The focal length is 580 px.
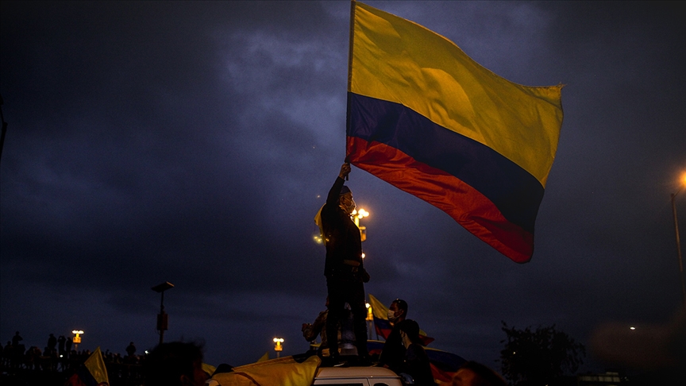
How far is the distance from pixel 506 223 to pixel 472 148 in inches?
45.1

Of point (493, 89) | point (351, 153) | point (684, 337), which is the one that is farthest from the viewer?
point (684, 337)

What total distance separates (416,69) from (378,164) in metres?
1.59

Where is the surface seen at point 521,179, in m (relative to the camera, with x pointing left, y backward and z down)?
(-2.55, -8.29, -0.20)

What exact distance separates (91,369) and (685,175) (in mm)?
20162

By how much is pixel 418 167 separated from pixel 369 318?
11472 mm

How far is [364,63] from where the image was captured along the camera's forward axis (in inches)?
303

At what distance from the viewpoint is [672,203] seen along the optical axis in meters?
24.1

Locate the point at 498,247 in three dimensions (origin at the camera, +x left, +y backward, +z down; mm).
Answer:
(-2120, -7918, 743)

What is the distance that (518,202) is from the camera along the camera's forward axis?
821 cm

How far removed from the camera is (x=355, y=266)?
723cm

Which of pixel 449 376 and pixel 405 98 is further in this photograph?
pixel 449 376

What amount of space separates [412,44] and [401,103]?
930 mm

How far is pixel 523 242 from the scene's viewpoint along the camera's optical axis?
8086 mm

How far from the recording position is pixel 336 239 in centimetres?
721

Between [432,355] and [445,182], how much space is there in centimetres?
410

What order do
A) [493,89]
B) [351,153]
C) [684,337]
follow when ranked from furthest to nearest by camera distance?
[684,337] → [493,89] → [351,153]

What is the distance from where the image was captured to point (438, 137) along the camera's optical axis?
8.02 meters

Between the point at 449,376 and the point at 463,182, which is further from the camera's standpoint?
the point at 449,376

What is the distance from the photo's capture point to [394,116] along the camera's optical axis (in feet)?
25.5

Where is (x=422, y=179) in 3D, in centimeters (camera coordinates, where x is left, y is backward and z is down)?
(-107, -779, -19)

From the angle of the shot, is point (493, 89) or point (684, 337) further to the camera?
point (684, 337)

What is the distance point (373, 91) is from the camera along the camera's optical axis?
25.1 ft
